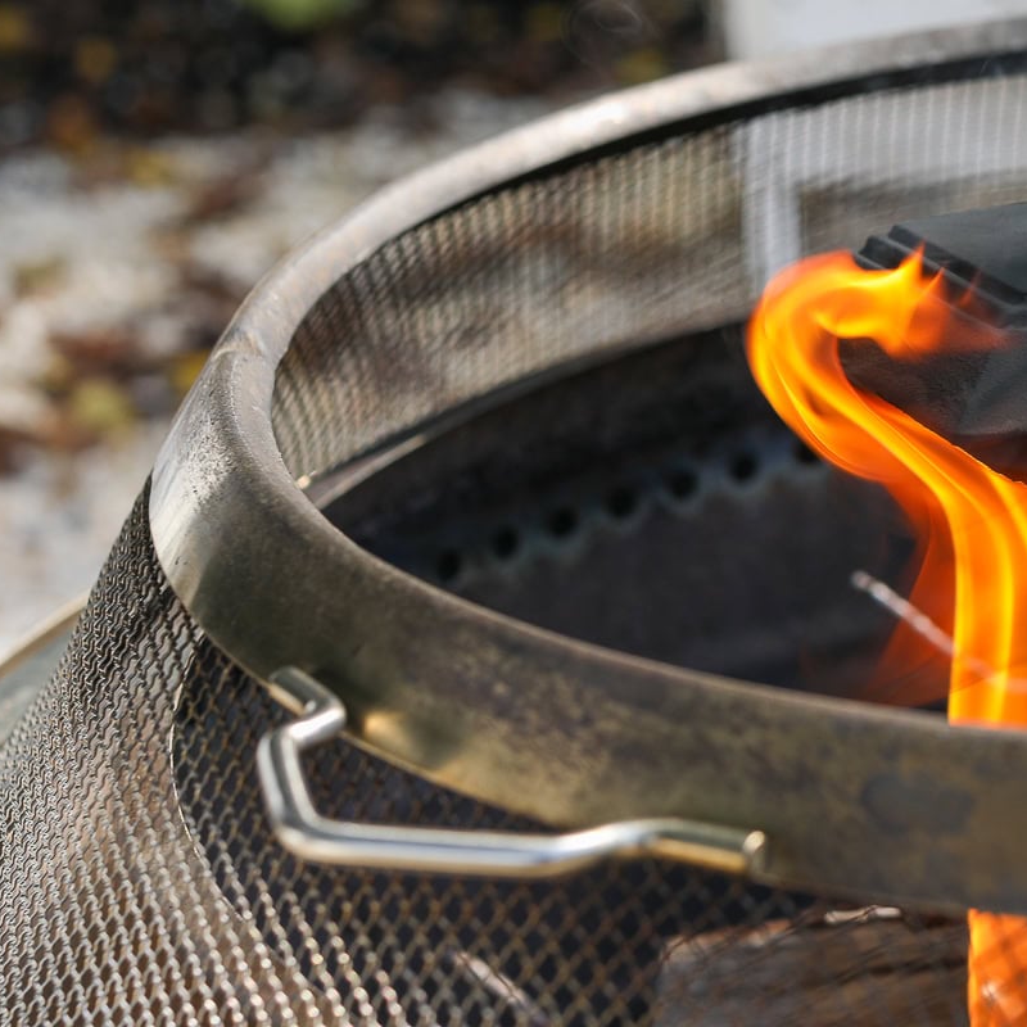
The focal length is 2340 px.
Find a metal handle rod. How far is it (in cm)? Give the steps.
Pixel: (456, 842)
Opposite edges: (257, 773), (752, 871)
Span in the image = √((752 − 257)² + (871 − 773)²) = 505 px
Actual span ≈ 11.2 cm
Depth = focal length × actual span ÷ span in the image = 2340 × 11.2 ÷ 505 = 51.9 cm
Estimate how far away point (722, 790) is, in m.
0.524
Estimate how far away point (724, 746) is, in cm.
52.5
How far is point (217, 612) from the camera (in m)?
0.578
